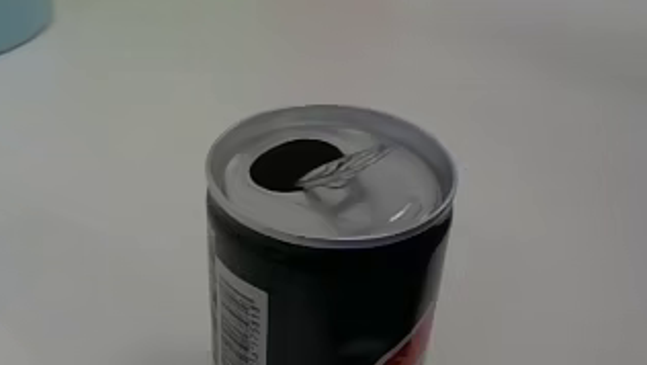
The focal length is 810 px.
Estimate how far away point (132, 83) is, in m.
0.420
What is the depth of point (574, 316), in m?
0.283
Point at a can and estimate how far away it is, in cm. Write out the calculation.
Pixel: (326, 357)
Edges: (211, 327), (430, 327)
Size in pixels = 430 - 211 = 219 px
Physical size ≈ 4.9 cm
Depth = focal length × physical size / size in pixels = 810 × 4.9 / 219 = 18.1 cm
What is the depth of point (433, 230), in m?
0.159
